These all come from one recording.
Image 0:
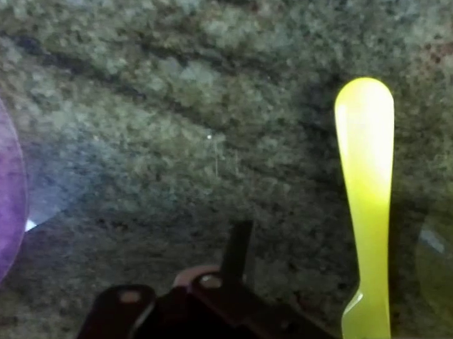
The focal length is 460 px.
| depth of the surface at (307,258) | 7.9 inches |
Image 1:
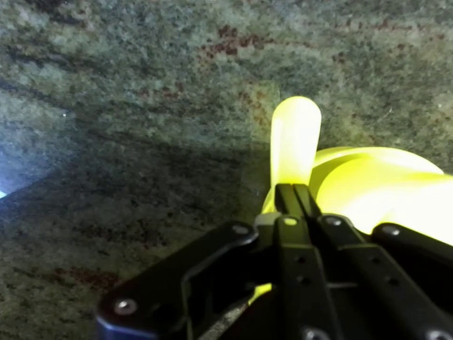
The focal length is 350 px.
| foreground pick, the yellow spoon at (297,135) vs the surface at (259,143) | the yellow spoon at (297,135) |
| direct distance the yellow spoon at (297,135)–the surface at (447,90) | 4.7 inches |
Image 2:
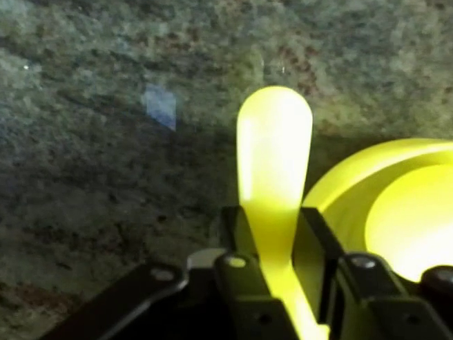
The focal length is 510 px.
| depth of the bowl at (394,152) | 7.8 inches |
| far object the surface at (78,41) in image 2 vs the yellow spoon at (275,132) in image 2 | the surface at (78,41) in image 2 |
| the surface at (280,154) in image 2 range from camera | 6.3 inches |
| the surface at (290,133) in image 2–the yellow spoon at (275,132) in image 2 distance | 0.2 inches |
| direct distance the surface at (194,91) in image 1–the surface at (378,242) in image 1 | 5.3 inches |
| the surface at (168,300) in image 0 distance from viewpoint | 4.6 inches |
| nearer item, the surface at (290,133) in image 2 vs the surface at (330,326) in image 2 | the surface at (330,326) in image 2 |
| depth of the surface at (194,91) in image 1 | 8.2 inches |
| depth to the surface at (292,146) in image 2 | 6.4 inches |
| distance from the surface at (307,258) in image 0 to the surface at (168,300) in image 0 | 3.9 inches |
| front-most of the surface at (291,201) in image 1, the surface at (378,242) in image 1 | the surface at (378,242) in image 1 |
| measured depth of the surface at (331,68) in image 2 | 8.5 inches |
